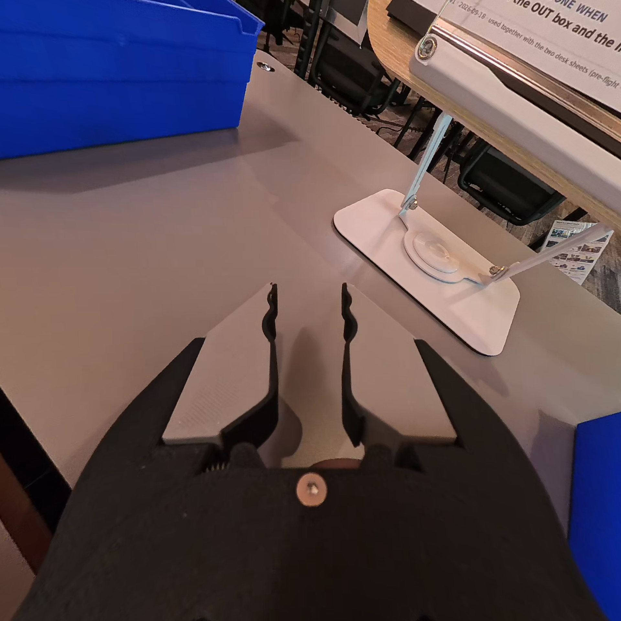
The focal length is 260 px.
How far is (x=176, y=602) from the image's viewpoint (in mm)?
37

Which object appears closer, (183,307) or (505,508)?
(505,508)

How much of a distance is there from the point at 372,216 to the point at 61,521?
335 millimetres

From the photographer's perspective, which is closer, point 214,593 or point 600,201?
point 214,593

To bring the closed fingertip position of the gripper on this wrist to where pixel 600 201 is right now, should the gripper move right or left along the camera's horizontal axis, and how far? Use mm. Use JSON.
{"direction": "right", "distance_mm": 174}

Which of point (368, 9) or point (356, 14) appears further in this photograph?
point (356, 14)

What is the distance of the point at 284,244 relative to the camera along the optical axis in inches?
9.78

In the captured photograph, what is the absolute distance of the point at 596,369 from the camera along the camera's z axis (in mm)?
302

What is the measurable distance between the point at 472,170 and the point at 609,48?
169.7 centimetres

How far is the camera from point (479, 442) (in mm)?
62

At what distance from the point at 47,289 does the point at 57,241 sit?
0.041m

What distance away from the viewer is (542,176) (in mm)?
174

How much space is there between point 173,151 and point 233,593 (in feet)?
1.105

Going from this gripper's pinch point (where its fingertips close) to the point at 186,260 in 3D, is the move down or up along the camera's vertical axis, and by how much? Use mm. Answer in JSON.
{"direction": "up", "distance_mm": 25}

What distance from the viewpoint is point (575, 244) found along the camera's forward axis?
202mm

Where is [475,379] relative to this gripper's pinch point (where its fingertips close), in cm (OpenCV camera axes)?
(14.8, 7.6, 8.1)

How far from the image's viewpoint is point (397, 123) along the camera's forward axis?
3064 millimetres

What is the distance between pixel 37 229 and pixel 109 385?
0.127 meters

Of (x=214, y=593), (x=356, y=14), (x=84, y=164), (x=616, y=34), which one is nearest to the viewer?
(x=214, y=593)

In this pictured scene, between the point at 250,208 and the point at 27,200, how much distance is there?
0.163 metres

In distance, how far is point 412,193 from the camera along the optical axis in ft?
1.030

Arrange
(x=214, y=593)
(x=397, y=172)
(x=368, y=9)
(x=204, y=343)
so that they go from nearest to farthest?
(x=214, y=593)
(x=204, y=343)
(x=368, y=9)
(x=397, y=172)

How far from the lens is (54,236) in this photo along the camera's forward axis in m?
0.179

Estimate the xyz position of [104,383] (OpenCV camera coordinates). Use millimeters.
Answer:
(-112, 40, 143)

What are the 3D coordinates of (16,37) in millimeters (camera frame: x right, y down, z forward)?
(-179, -166, 158)

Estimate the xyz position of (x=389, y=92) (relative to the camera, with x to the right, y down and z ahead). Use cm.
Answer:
(49.6, -136.3, 162.7)

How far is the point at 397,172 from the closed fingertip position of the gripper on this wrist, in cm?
37.4
